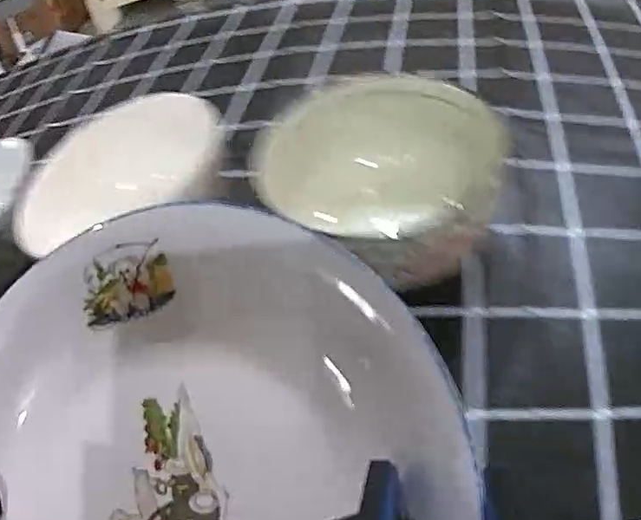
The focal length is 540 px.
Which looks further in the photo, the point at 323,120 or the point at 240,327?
the point at 323,120

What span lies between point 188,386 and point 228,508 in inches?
1.46

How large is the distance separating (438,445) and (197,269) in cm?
8.7

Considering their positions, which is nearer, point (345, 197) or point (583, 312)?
point (583, 312)

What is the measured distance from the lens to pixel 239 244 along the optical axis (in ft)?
0.475

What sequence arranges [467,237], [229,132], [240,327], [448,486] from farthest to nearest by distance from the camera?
1. [229,132]
2. [467,237]
3. [240,327]
4. [448,486]

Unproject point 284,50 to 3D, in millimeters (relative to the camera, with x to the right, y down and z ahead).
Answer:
(-32, -158, 380)

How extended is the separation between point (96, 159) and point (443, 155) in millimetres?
182

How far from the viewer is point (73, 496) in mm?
137

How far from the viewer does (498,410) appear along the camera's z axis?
18.2 cm

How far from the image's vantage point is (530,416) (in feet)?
0.582

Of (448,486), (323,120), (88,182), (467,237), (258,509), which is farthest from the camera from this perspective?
(88,182)

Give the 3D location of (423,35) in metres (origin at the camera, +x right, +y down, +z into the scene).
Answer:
(0.067, -0.166, 0.359)

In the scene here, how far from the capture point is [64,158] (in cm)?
26.0

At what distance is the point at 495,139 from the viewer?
0.640 ft

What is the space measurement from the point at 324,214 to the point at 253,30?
24.9cm

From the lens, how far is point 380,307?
0.119 metres

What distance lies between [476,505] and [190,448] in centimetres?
8.3

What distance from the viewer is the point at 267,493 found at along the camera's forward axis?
4.92 inches

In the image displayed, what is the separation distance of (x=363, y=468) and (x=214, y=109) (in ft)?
0.940

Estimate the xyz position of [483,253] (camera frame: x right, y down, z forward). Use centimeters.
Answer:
(7.2, -0.4, 22.8)

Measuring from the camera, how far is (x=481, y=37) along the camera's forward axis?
347mm

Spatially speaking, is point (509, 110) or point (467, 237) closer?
point (467, 237)
